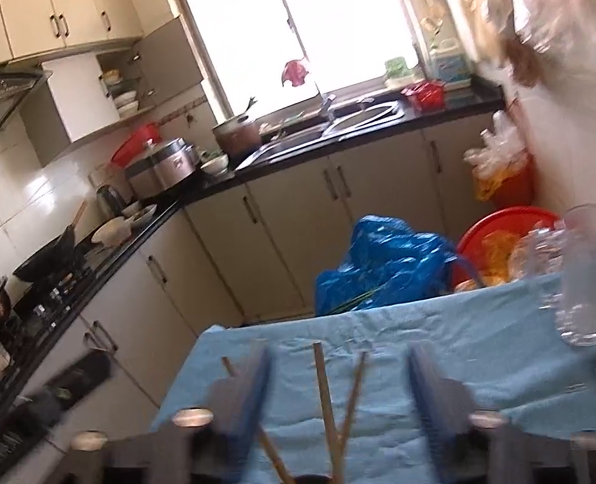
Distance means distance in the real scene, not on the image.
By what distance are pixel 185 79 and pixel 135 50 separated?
39.9 cm

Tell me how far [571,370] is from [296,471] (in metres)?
0.329

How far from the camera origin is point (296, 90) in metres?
1.841

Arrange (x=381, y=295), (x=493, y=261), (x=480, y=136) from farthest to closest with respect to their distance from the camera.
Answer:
1. (x=480, y=136)
2. (x=493, y=261)
3. (x=381, y=295)

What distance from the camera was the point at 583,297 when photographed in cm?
29.6

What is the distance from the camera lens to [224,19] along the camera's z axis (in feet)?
5.625

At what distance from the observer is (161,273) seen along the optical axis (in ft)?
4.582

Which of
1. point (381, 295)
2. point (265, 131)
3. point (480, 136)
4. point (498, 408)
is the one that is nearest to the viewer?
point (498, 408)

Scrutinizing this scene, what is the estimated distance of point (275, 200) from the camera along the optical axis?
148.5cm

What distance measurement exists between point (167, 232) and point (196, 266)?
0.732ft

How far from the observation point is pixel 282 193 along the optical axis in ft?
4.805

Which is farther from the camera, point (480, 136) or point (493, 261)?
point (480, 136)

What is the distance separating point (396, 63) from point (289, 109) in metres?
0.631

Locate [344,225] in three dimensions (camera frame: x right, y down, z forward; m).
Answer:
(0.190, -0.069, 1.469)

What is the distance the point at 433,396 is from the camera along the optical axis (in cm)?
8.1

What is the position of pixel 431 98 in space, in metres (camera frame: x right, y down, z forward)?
(0.491, -0.548, 1.218)

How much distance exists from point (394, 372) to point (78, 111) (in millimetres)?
1657

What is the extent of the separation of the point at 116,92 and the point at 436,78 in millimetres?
1692

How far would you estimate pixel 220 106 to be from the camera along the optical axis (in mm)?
1940

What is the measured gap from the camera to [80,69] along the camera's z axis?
1.375m

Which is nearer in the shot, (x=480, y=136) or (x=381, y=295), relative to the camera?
(x=381, y=295)

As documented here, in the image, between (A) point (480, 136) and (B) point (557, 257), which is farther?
(A) point (480, 136)

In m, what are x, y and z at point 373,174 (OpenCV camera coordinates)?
(0.283, -0.257, 1.335)
